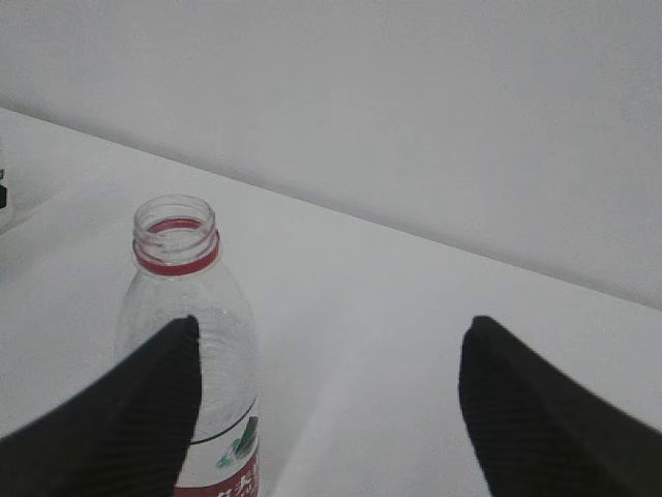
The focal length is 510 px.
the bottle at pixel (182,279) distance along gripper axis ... 6.6 cm
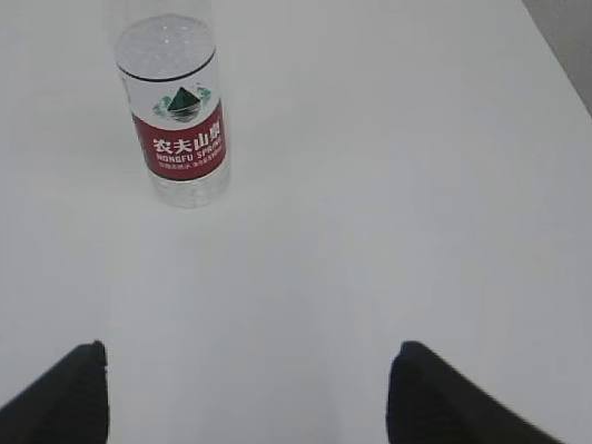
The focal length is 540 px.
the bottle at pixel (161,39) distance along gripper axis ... 23.3 cm
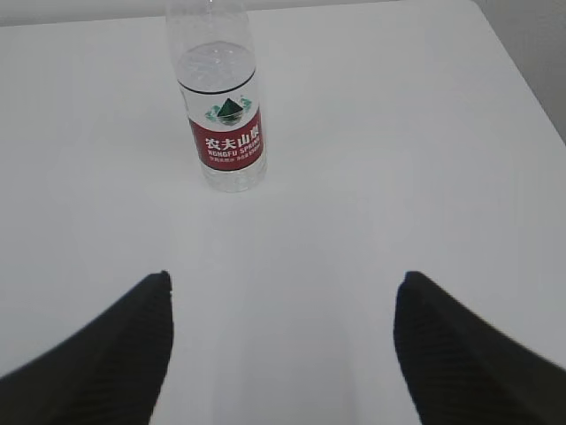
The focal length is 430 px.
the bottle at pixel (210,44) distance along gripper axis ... 22.4 cm
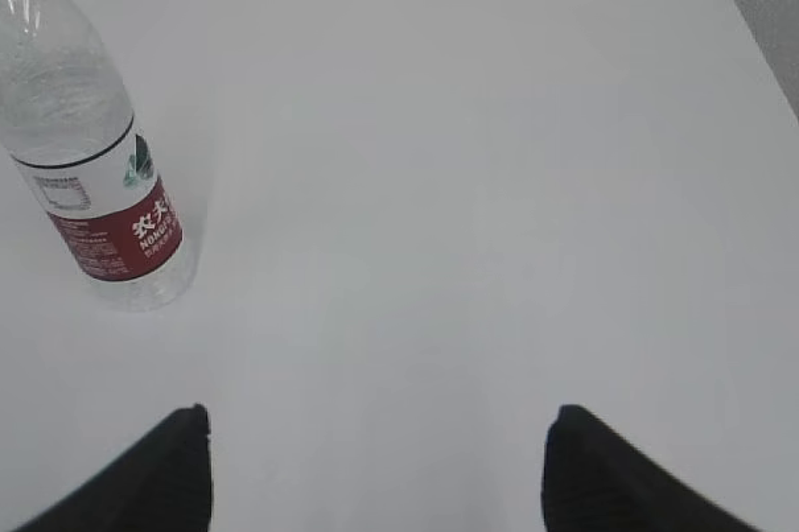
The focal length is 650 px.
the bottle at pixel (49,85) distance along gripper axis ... 19.7 cm
